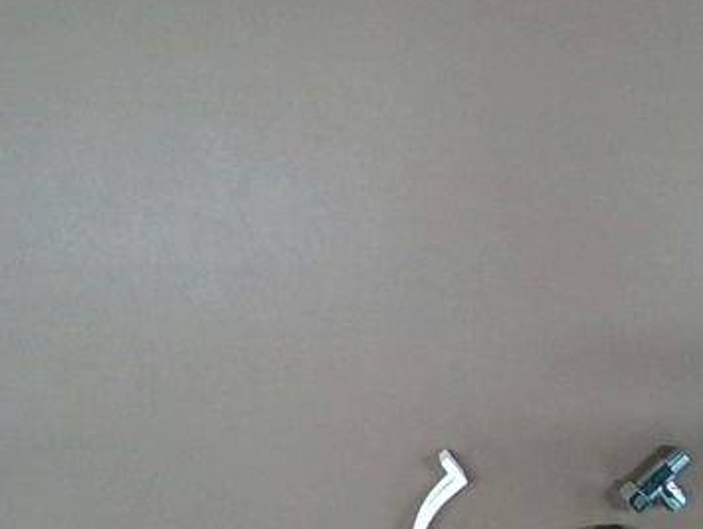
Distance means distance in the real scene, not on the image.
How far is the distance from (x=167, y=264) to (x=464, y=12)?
30.2 cm

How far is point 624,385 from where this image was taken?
1.896ft

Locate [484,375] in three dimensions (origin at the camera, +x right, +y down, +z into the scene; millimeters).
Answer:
(105, 87, 593)

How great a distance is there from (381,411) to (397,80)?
0.26 meters

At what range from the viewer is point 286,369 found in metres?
0.61

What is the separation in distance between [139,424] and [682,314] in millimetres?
437

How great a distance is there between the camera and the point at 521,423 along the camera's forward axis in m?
0.59

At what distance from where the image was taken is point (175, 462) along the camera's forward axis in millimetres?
624

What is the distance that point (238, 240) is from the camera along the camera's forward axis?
619 millimetres

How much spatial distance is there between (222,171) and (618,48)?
1.054 ft

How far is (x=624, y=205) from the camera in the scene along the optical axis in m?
0.58

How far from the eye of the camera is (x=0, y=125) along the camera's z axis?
64.4 centimetres

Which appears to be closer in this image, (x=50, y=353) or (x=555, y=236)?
(x=555, y=236)

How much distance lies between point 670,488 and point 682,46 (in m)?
0.34

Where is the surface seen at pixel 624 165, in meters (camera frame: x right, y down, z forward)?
(0.213, -0.078, 0.580)

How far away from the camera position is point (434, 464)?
0.60 meters

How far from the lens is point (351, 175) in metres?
0.61

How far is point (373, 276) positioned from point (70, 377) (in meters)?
0.25

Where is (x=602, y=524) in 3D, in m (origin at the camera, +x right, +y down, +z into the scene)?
(0.200, 0.207, 0.579)

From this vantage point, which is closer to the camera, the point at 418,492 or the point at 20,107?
the point at 418,492
